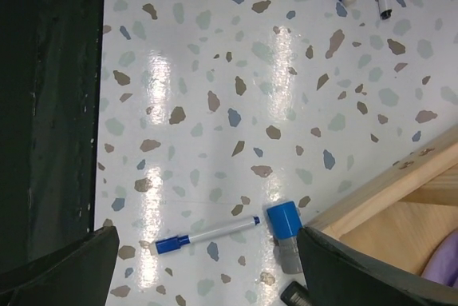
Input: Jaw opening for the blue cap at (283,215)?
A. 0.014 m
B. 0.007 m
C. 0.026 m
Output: C
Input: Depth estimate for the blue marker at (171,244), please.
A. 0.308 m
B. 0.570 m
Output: A
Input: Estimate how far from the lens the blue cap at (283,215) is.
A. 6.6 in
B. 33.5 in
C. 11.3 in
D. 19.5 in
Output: C
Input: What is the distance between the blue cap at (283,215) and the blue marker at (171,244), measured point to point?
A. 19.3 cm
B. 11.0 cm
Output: B
